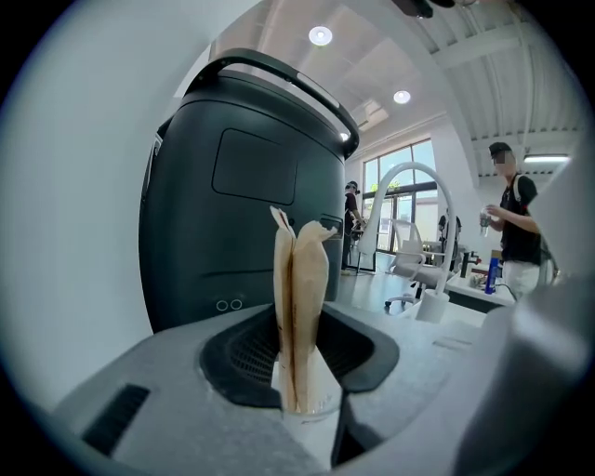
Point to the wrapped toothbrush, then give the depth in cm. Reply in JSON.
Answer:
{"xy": [299, 308], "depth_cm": 8.2}

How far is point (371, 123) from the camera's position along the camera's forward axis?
413.1 centimetres

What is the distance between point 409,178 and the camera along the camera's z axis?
411.1 centimetres

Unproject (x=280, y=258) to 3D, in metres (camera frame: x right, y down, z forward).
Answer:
(-0.010, 0.014, 0.081)

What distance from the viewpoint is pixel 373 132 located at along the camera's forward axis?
442.0cm

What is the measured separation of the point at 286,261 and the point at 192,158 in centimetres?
23.3

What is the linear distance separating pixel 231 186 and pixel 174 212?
0.101m

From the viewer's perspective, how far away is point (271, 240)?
0.267 meters

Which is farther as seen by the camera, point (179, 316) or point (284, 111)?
point (284, 111)

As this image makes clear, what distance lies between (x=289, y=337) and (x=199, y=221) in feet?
0.676

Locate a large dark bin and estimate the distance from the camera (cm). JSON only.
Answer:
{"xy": [252, 187], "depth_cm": 23.5}

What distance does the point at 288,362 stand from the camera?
0.087 meters

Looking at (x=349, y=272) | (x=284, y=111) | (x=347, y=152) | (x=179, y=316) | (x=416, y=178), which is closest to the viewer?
(x=179, y=316)

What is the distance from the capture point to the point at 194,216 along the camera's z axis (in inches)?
7.48

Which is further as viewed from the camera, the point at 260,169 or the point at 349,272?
the point at 349,272

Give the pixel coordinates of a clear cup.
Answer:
(315,399)

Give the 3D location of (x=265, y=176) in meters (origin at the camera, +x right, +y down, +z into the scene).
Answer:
(-0.059, -0.110, 0.246)

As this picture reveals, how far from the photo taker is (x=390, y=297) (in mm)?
1442

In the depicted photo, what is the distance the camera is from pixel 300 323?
0.083m

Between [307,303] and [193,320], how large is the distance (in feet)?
0.809
